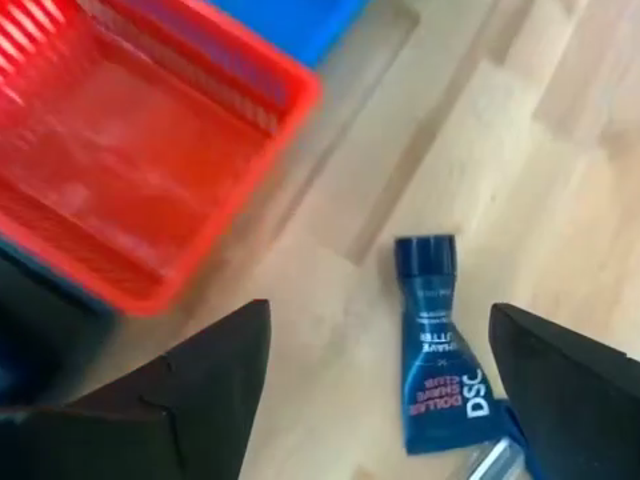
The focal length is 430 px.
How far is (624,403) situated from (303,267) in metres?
0.188

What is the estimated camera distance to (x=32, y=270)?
0.696ft

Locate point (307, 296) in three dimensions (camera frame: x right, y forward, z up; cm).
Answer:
(-0.7, 23.6, -3.1)

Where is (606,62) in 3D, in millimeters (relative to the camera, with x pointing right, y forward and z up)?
(218, 315, 136)

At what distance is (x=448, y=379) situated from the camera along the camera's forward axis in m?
0.207

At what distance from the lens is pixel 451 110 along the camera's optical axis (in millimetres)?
291

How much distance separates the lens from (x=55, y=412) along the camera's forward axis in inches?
1.55

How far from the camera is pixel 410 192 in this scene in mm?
267

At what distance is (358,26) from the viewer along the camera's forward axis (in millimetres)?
296

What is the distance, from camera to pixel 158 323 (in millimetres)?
219

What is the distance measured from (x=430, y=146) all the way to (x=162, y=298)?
195mm

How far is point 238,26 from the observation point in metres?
0.189

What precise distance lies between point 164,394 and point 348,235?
0.194 m

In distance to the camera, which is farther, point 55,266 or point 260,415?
point 260,415

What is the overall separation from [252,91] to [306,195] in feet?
0.214

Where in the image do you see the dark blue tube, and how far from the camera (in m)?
[435, 339], 0.209 m

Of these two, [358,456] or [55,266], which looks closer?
[55,266]

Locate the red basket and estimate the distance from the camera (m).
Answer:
(114, 148), 0.237 m
